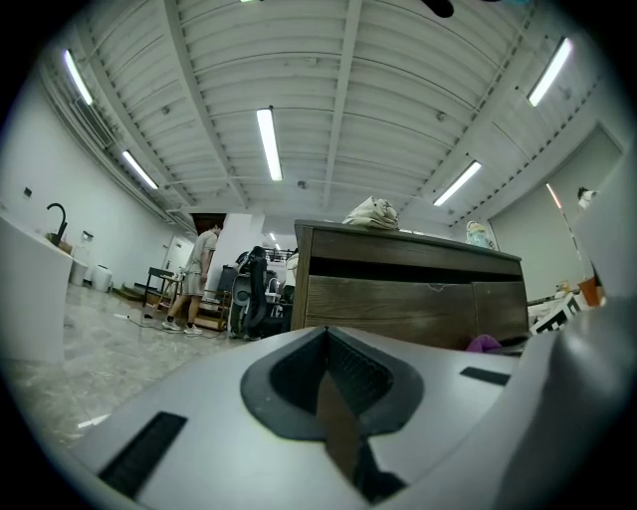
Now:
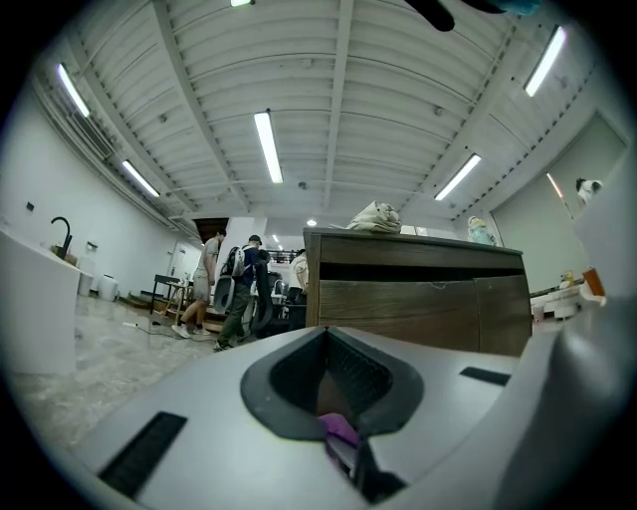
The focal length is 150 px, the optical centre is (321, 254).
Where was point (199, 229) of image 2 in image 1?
[196, 224]
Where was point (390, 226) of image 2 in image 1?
[387, 222]
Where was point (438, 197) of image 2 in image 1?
[437, 203]
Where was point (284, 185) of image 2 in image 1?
[283, 183]
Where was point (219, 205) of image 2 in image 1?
[217, 200]
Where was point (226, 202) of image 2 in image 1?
[224, 198]
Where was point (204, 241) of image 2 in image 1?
[199, 235]
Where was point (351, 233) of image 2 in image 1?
[346, 228]
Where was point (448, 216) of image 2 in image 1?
[446, 222]
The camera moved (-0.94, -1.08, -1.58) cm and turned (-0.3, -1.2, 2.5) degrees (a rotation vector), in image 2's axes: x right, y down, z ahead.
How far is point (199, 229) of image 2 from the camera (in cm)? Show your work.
Match in image 1: (196, 224)
Lens distortion: too large to triangulate
Depth by eye ≈ 382.1 cm
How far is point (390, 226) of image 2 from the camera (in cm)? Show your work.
Match in image 1: (387, 222)
Lens distortion: small
With the camera's turn undone = (387, 222) rotated by (0.3, 1.2, -2.5) degrees = (389, 218)
Disparity in y = 218 - 226 = -8 px, too small to triangulate
Depth by eye ≈ 27.7 cm
